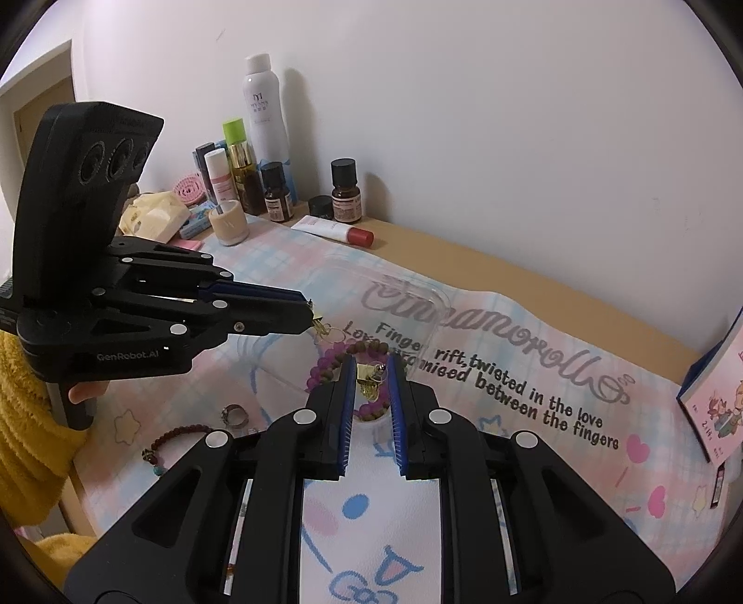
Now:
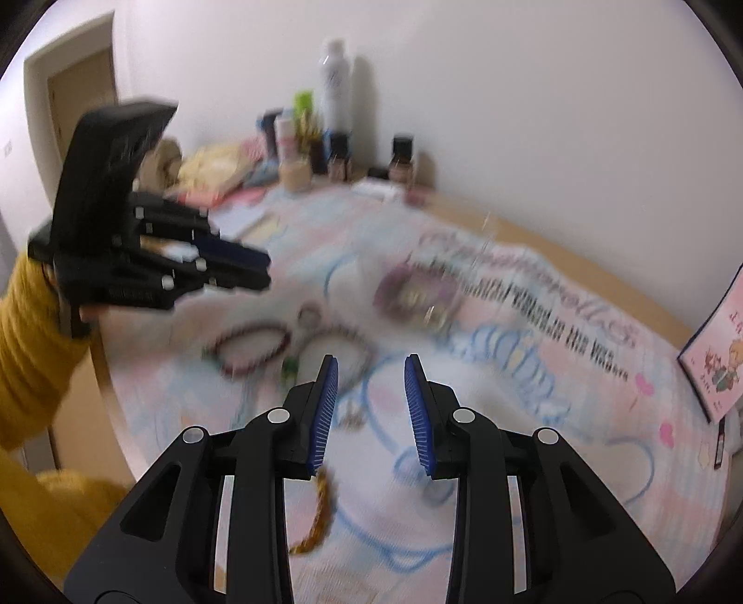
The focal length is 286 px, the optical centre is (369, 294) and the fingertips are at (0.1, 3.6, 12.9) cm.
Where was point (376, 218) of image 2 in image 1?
[317, 268]
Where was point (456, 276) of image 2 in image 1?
[404, 353]
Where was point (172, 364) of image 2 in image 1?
[121, 466]
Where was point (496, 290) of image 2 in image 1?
[456, 364]
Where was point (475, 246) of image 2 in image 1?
[432, 300]
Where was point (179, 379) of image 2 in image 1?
[130, 479]
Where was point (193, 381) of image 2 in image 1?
[142, 479]
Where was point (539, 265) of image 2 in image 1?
[513, 318]
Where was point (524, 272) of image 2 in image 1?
[493, 331]
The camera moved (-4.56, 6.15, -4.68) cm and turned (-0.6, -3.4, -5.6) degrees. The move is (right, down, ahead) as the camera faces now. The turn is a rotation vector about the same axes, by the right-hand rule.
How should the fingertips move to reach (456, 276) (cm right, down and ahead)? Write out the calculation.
Same point in image 1: (404, 353)
Lens distortion: small
Without the rotation = (404, 353) rotated by (0.6, 3.4, 5.6) degrees = (415, 354)
Parallax in y = 354 − 276 = 78 px
Pixels from centre = 354 − 294 = 60 px
Depth = (focal length × move down − pixels from centre × move ahead) / parallax = (286 × 6.15 − 60 × (-4.68)) / 78 = (1758.9 − (-280.8)) / 78 = 2039.7 / 78 = 26.2 cm
Right of the camera ≈ 8.2 cm
Down from the camera ≈ -1.7 cm
From the fingertips = (right, down, depth) − fingertips = (8.2, -1.7, 26.2) − (0.1, 3.6, 12.9) = (8.1, -5.3, 13.3) cm
Is that point where the fingertips would close? no
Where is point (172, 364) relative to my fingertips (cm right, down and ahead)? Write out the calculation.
Same point in image 1: (121, 466)
Lens distortion: too large to triangulate
Depth by eye ≈ 19.7 cm
Right of the camera ≈ -16.9 cm
Down from the camera ≈ 6.0 cm
From the fingertips = (right, down, depth) − fingertips = (-16.9, 6.0, 19.7) − (0.1, 3.6, 12.9) = (-17.0, 2.4, 6.8) cm
Is that point where the fingertips would close? no
